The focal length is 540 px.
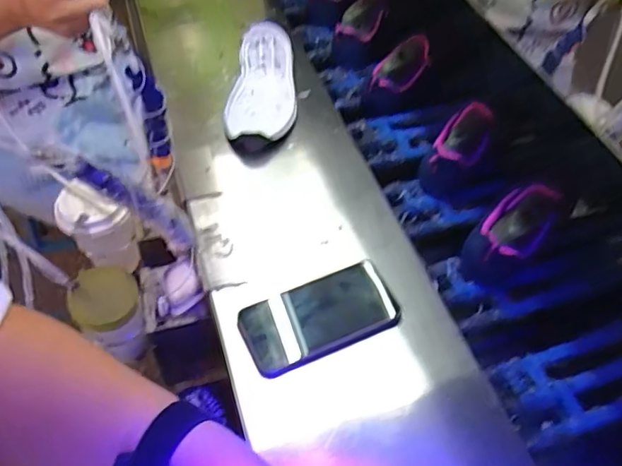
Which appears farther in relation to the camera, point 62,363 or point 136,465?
point 62,363

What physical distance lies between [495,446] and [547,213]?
10.01 inches

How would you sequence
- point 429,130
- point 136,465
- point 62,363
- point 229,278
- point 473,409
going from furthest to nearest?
point 429,130 > point 229,278 > point 473,409 > point 62,363 > point 136,465

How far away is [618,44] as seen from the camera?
0.894m

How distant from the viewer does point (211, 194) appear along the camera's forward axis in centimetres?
67.7

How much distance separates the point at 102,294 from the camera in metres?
0.609

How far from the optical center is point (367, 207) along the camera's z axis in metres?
0.664

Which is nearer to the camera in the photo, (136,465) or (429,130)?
(136,465)

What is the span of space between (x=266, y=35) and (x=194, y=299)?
0.490 metres

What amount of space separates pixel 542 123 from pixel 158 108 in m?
0.609

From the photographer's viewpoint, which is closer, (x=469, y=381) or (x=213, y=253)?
(x=469, y=381)

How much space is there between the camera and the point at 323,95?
0.818m

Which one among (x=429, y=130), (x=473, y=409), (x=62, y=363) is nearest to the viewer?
(x=62, y=363)

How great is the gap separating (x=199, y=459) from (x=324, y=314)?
0.296 metres

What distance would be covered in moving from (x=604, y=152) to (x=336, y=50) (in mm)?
474

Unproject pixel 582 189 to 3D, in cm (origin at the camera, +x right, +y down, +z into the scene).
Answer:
(44.1, -7.0, 86.8)

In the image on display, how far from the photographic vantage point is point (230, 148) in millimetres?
735

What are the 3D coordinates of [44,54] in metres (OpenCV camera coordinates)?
(-0.397, -0.267, 0.797)

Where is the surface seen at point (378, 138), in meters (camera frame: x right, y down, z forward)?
(0.105, -0.147, 0.836)

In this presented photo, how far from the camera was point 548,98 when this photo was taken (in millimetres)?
870

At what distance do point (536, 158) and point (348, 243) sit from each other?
1.391 ft

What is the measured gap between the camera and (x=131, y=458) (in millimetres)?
284

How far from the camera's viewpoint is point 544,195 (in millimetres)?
615
